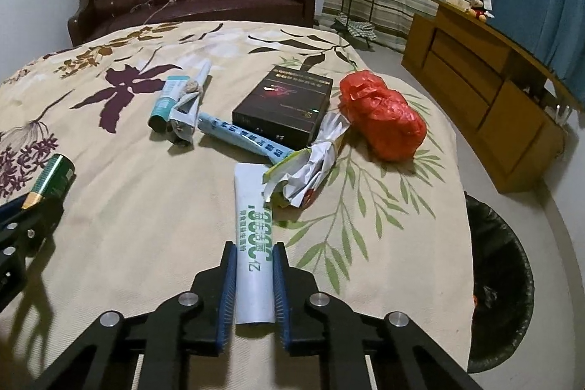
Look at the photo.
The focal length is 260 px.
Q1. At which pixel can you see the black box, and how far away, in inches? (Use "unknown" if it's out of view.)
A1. 282,103, 6.9 inches

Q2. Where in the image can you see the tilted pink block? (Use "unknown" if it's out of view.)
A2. unknown

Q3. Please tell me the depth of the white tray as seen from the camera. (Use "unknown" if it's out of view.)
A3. unknown

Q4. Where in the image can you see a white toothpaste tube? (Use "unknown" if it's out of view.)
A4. 254,234

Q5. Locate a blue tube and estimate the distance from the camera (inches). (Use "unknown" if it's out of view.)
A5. 242,135, 6.5 inches

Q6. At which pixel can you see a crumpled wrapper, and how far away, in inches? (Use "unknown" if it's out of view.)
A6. 307,172, 5.6 inches

